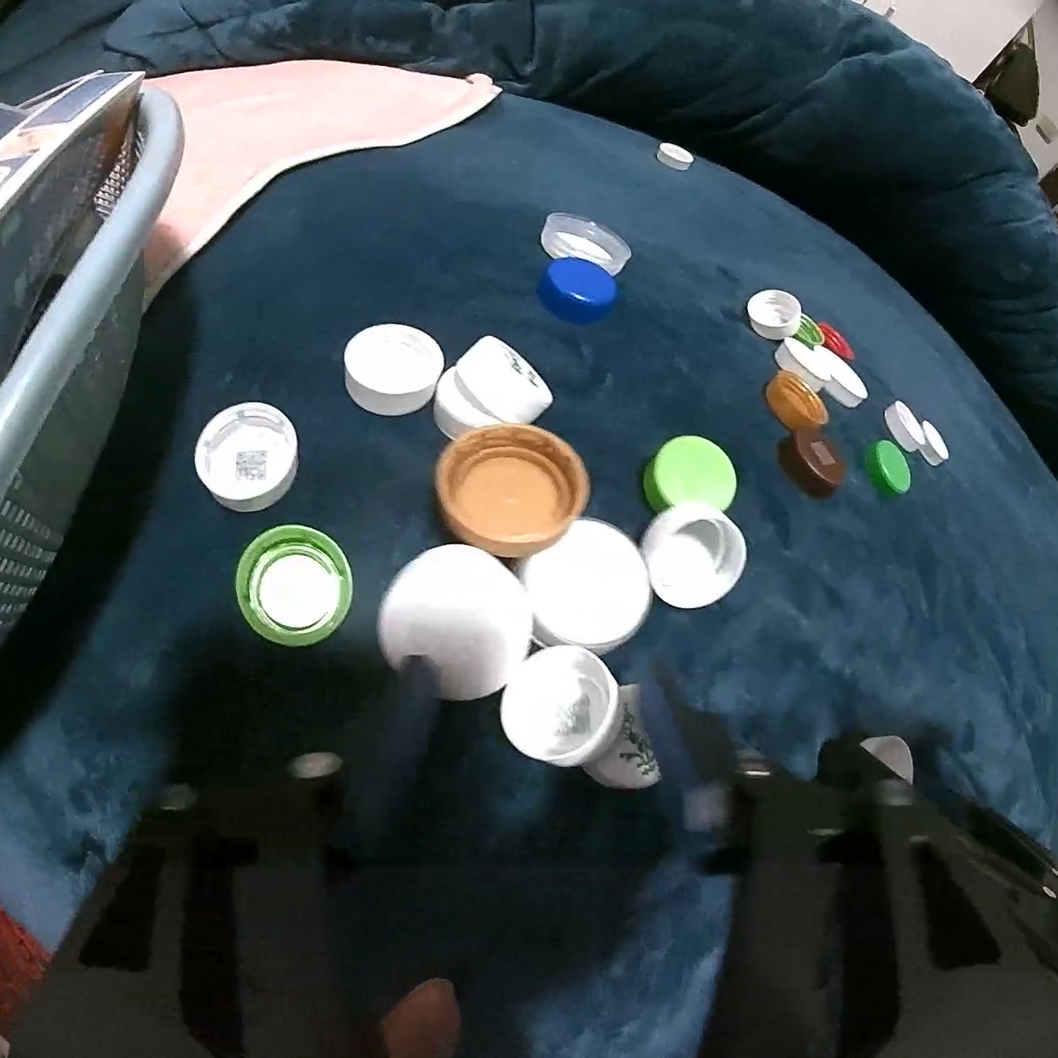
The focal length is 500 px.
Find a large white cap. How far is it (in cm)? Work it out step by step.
Location: (456, 611)
Edge pixels: (393, 581), (522, 660)
Apparent span = √((522 - 393)² + (660 - 581)²) = 151 px
Real span ≈ 3.5 cm
Distance = focal length · real span / apparent span = 500 · 3.5 / 151 = 11.6 cm
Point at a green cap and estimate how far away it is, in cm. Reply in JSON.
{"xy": [688, 468], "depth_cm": 15.1}
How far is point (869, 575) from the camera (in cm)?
18.1
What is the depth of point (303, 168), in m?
0.174
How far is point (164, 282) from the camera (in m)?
0.129
